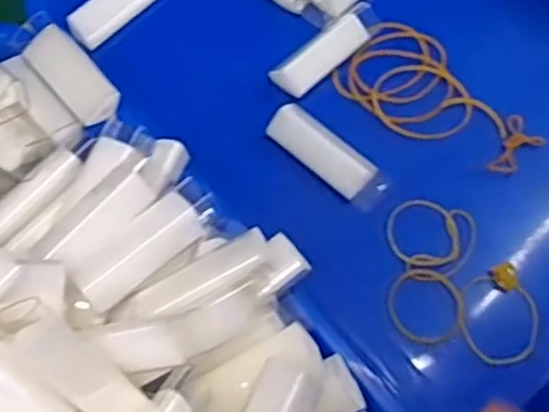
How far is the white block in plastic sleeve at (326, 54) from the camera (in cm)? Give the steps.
Edges: (281, 89), (366, 20)
True span ~ 5.8 cm
Apparent span = sqrt((366 - 281)**2 + (89 - 20)**2) = 109 px
Focal length ~ 750 px
Distance from the camera = focal length * true span / apparent span = 750 * 5.8 / 109 = 39.9 cm
